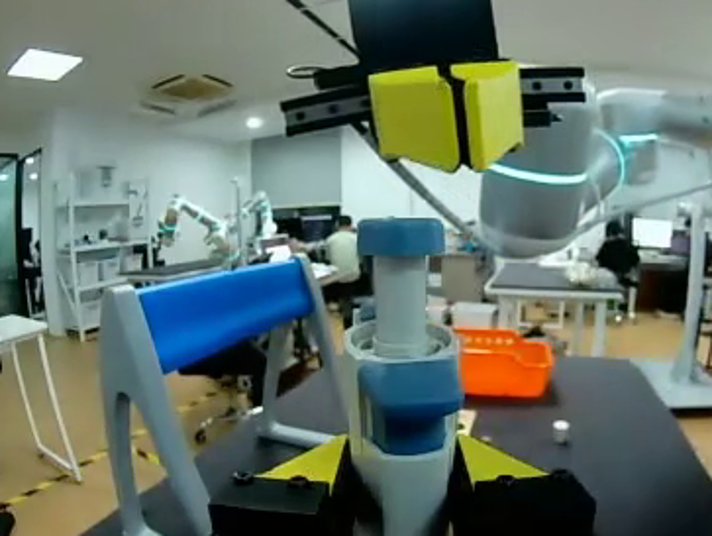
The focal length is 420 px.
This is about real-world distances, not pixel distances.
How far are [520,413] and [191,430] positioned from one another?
197.0cm

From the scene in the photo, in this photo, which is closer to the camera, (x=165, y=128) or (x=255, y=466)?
(x=255, y=466)

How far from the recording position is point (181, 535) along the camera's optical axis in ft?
1.150

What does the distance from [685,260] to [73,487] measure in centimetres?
602.9

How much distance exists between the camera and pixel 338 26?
2879 mm

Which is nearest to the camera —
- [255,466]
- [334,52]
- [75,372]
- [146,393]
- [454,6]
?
[454,6]

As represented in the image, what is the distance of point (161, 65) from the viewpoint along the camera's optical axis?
10.586 ft

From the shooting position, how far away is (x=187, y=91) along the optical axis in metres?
3.980

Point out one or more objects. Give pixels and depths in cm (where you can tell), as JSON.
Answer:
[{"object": "blue holder", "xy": [216, 311], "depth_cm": 36.0}, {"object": "pipette", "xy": [403, 411]}]

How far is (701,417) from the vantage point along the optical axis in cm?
167.0

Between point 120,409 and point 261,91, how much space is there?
471.5 centimetres

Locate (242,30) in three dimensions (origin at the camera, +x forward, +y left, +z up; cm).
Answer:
(280.2, 93.0, 185.2)

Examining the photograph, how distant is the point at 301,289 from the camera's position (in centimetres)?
50.7

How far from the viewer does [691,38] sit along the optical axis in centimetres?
213.2

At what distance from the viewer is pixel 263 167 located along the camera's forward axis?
20.768 feet

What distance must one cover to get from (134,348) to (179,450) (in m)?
0.082

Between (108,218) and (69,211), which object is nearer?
(69,211)

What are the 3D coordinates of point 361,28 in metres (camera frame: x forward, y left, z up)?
(0.167, 0.000, 0.109)
